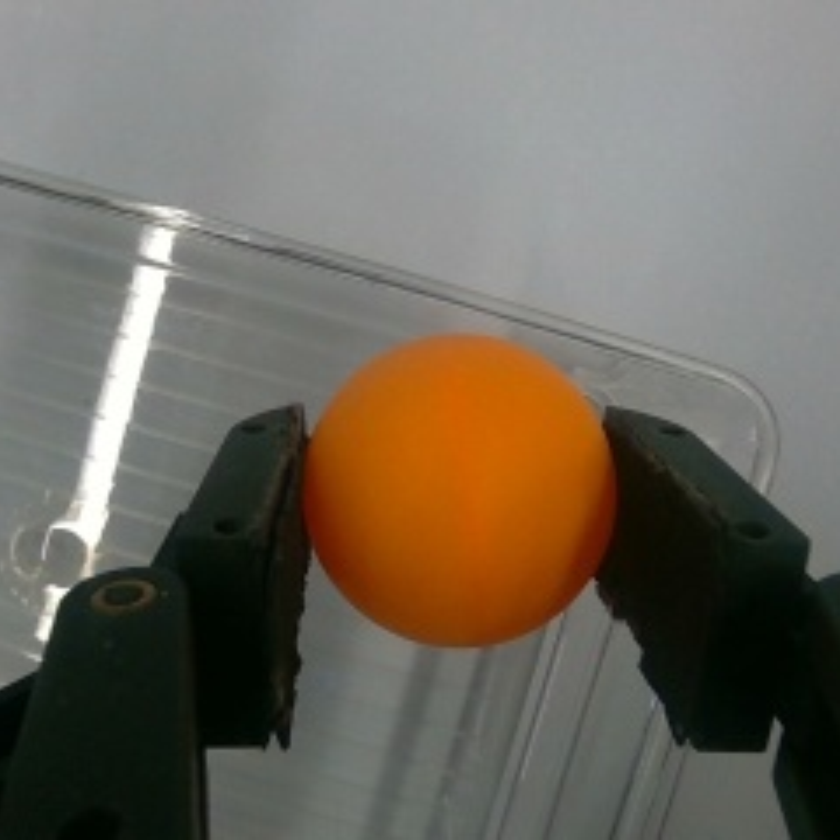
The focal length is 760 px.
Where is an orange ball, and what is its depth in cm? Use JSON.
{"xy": [456, 453], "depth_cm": 7.9}
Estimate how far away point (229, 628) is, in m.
0.071
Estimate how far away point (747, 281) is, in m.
0.186
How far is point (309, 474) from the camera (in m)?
0.090
